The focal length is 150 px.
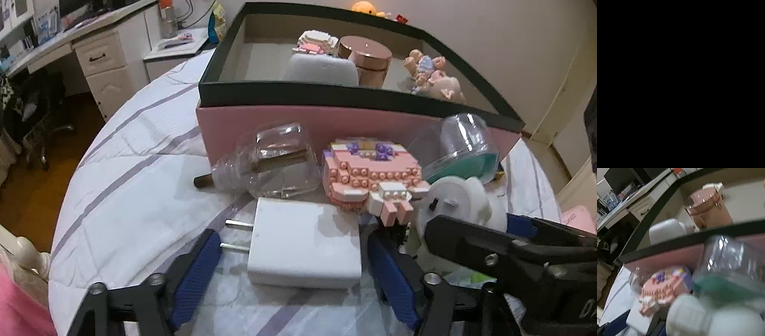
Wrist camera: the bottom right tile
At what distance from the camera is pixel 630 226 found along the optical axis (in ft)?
6.383

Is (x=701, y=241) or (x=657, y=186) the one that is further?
(x=657, y=186)

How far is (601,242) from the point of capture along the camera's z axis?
1.641 m

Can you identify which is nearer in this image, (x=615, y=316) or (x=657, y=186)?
(x=615, y=316)

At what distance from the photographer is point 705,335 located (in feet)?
0.264

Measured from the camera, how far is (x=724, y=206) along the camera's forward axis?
178 mm

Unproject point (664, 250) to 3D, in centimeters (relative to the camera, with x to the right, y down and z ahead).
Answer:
(-1.6, -0.2, 14.8)

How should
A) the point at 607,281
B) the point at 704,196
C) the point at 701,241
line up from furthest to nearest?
the point at 607,281
the point at 704,196
the point at 701,241

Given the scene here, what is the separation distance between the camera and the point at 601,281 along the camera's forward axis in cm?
229.7

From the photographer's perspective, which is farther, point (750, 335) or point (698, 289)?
point (698, 289)

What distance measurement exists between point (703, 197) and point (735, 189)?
127 mm

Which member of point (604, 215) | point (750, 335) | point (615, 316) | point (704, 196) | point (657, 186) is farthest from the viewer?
point (604, 215)

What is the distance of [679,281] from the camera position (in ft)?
0.402

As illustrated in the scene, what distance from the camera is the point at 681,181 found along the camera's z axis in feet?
1.068

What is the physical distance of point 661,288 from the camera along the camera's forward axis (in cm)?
12.5

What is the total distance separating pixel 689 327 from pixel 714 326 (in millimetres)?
15

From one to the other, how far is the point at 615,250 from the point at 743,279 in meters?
1.867

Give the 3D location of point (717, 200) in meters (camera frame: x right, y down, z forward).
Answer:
(0.038, -0.061, 0.166)

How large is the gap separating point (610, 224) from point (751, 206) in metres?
1.614

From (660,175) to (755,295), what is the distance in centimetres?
129.3

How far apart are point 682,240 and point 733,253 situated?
5.3cm

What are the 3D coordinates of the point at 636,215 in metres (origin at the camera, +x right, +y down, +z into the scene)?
(-0.398, -0.325, 1.273)
